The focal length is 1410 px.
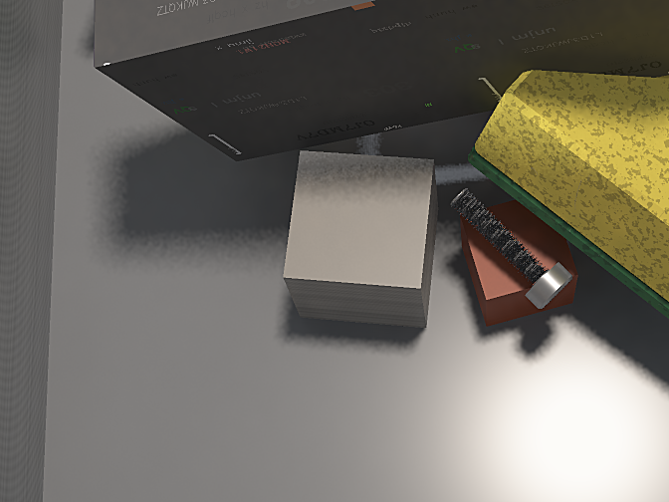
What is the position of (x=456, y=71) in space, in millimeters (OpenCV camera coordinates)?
(37, -54, 425)

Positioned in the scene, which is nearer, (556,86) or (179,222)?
(556,86)

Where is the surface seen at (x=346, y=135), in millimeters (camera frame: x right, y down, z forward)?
(4, -38, 471)

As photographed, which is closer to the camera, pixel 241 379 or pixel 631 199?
pixel 631 199

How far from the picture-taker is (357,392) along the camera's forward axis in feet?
1.600

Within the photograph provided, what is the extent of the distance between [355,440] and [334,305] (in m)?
0.047

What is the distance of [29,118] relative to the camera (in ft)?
1.635

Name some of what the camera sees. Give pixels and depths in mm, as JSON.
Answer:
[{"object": "bolt", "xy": [514, 251], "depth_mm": 453}, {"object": "cube", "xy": [362, 238], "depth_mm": 459}]

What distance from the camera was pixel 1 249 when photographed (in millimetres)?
459

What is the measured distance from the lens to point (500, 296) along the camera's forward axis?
462 mm

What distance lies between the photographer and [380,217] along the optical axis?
46.0 cm

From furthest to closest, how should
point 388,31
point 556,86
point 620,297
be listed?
point 620,297
point 556,86
point 388,31

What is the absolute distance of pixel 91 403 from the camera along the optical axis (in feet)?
1.628

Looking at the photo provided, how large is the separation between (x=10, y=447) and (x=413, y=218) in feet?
0.493

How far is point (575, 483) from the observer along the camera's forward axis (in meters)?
0.470

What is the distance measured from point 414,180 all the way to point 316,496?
4.40 inches

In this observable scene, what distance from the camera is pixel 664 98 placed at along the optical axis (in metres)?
0.433

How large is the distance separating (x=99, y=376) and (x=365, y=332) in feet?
0.315
